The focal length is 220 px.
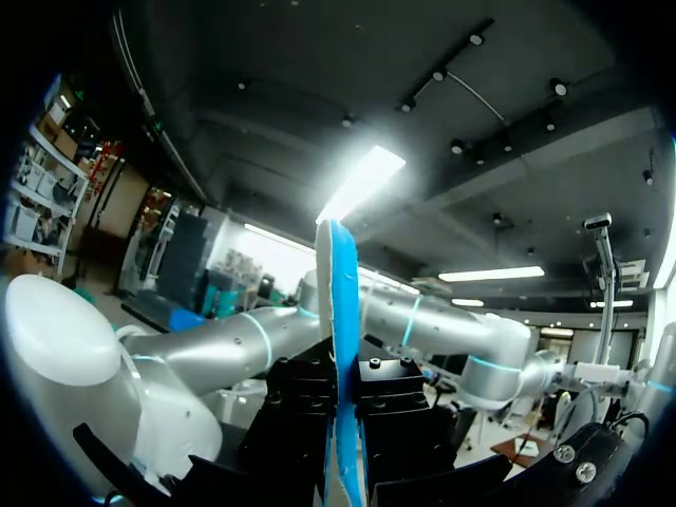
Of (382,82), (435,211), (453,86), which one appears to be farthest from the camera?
(435,211)

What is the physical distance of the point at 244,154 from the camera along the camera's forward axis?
2.84 m

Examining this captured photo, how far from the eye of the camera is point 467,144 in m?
1.68

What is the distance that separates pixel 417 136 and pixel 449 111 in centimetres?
45.4

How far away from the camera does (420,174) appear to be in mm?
2307

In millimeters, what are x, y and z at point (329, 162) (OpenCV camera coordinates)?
(-196, -1209, 2578)

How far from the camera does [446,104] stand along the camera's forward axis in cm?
137.9

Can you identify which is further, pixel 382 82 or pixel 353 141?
pixel 353 141

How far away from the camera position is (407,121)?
1.73 m

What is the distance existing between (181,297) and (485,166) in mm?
2757

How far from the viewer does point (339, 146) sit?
90.48 inches

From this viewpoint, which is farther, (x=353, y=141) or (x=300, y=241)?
(x=300, y=241)

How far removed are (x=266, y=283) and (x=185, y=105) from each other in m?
3.37

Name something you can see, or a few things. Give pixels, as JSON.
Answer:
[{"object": "blue insole", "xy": [340, 318]}]

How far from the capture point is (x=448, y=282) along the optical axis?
4.55 metres

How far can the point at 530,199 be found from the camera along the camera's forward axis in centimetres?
183.4

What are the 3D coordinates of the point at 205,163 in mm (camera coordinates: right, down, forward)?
(-2381, -1652, 3013)

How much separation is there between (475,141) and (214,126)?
10.549 feet
